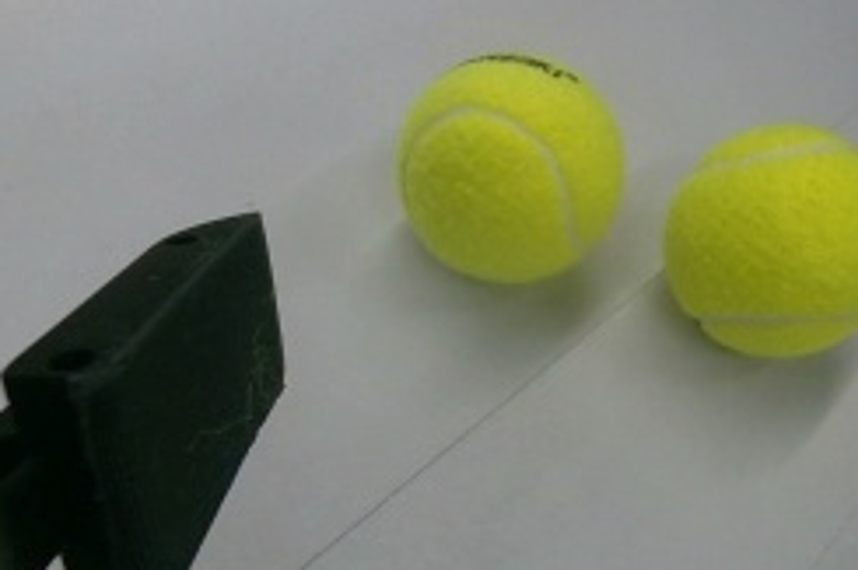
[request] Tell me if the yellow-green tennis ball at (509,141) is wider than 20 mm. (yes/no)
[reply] Yes
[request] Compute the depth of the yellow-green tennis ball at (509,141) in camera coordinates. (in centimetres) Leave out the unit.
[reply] 19.4
